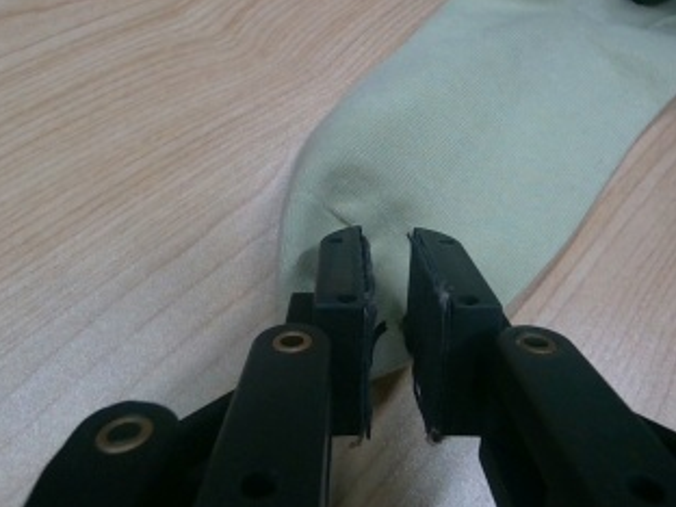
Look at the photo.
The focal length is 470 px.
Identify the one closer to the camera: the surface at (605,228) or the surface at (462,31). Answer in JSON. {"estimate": "surface at (605,228)"}
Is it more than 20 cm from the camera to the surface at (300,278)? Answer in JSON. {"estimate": false}
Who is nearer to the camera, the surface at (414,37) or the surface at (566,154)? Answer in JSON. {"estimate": "surface at (566,154)"}
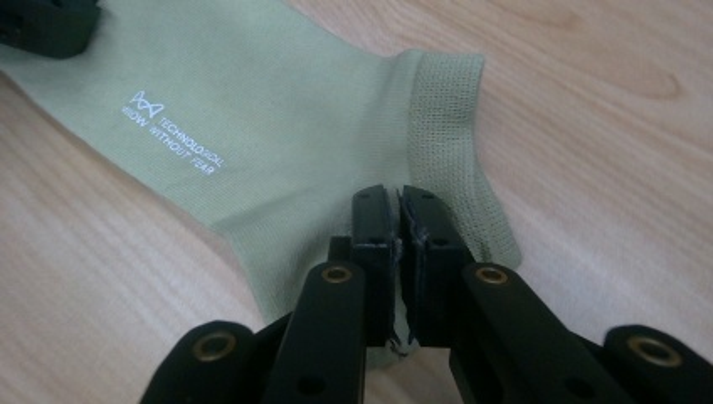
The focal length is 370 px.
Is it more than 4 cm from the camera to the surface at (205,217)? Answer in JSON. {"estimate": true}
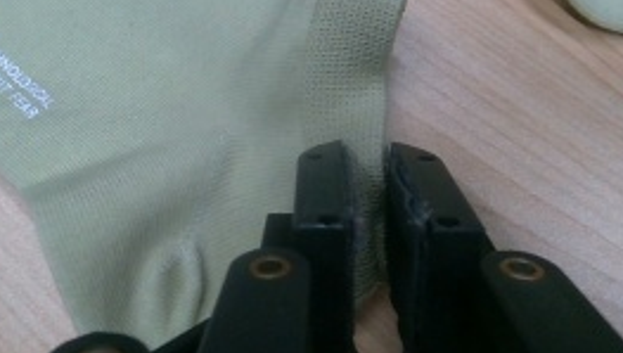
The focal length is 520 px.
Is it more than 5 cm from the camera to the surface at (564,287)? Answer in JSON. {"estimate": true}
